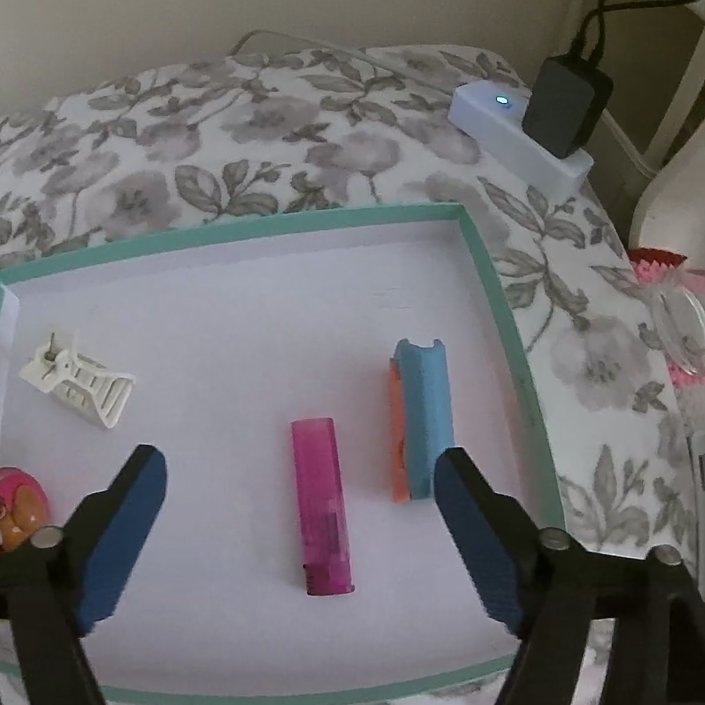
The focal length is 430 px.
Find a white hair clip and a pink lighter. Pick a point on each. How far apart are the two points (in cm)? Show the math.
White hair clip: at (79, 381), depth ≈ 18.3 cm
Pink lighter: at (322, 514), depth ≈ 17.5 cm
Gap across the image ≈ 12.6 cm
Depth gap = 18.3 − 17.5 = 0.8 cm
Straight-line distance = √(gap across the image² + depth gap²) = √(12.6² + 0.8²) = 12.6 cm
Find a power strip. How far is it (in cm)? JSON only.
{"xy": [499, 122], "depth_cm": 26.1}
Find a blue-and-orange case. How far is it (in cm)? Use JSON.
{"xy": [419, 416], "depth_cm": 16.2}
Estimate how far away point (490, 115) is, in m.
0.265
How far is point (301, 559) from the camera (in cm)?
17.4
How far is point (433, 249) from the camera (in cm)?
24.2
